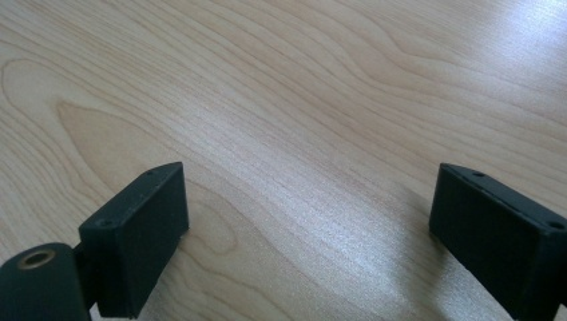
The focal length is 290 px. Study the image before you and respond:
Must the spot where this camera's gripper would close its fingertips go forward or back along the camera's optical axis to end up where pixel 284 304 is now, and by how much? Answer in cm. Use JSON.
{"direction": "back", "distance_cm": 2.3}

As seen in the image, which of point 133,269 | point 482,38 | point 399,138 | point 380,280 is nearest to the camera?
point 133,269

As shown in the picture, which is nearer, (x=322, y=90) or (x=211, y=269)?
(x=211, y=269)

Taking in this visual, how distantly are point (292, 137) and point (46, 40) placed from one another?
0.135m

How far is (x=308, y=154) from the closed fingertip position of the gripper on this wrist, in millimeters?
9

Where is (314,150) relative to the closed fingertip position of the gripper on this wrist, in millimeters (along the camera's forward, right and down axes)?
(2, 4, -10)

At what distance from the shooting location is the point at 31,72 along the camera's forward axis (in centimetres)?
13.4

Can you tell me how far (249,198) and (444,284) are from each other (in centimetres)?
7.0

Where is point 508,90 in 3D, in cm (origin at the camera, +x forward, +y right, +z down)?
(12.9, 10.1, -3.1)

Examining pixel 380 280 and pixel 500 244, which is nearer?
pixel 500 244

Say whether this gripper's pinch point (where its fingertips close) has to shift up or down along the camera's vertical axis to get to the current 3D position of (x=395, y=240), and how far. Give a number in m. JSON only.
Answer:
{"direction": "down", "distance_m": 0.021}

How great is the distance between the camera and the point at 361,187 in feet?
0.351

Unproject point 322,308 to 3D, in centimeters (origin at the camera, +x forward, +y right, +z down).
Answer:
(8.9, 1.2, 4.5)

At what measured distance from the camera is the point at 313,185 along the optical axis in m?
0.108

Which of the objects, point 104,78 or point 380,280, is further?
point 104,78

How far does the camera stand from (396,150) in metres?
0.114

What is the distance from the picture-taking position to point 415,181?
0.108 m

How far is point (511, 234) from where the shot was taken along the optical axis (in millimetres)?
63

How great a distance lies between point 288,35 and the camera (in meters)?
0.145

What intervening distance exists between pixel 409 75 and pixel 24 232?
0.538 ft

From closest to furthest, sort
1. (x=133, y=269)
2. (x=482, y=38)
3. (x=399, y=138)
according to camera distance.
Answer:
(x=133, y=269), (x=399, y=138), (x=482, y=38)

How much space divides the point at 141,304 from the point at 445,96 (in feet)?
0.442

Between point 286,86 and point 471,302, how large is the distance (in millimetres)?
104

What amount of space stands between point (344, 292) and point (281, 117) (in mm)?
70

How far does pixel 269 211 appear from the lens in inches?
4.06

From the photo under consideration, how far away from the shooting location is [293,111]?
0.123m

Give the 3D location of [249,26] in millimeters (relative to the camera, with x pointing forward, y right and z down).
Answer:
(148, -17, -69)
